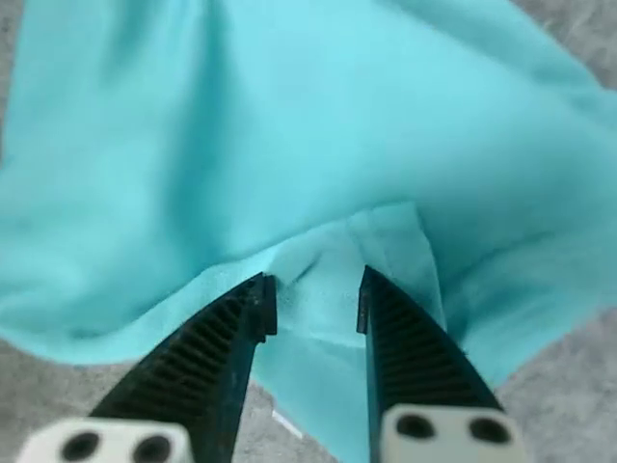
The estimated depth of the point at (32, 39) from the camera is 12 cm.
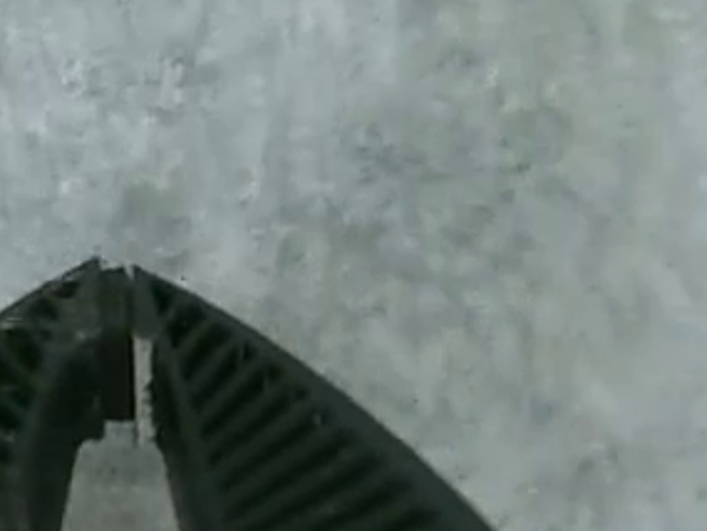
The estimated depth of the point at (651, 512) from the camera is 18 cm.
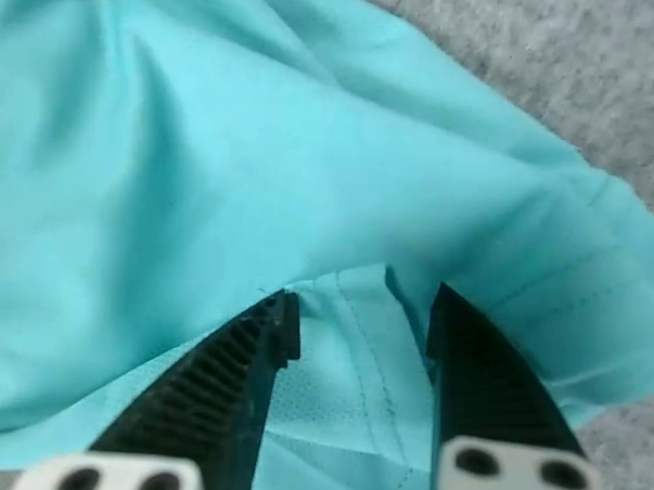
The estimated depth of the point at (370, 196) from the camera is 13 cm.
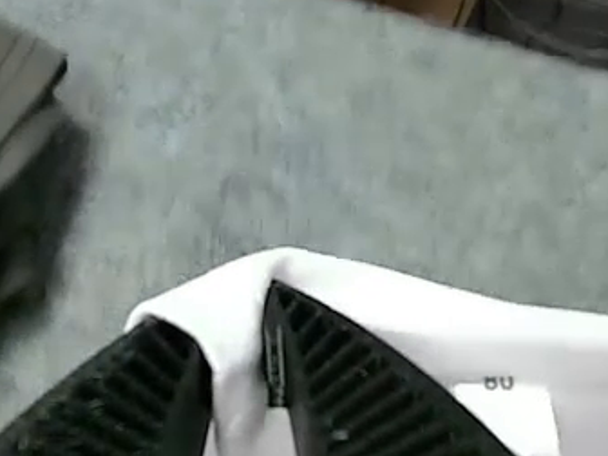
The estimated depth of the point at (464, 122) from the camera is 28 cm.
